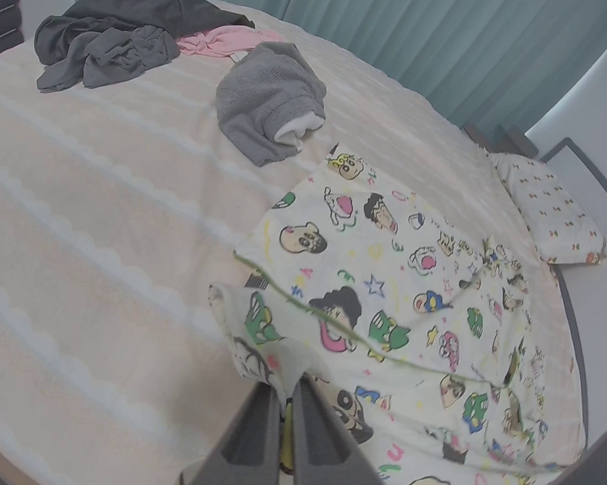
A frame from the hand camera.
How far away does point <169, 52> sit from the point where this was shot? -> 12.2 in
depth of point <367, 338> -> 7.9 in
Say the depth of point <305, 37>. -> 31.2 in
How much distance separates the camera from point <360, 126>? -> 17.6 in
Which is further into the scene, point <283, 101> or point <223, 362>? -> point <283, 101>
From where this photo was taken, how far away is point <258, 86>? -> 9.5 in
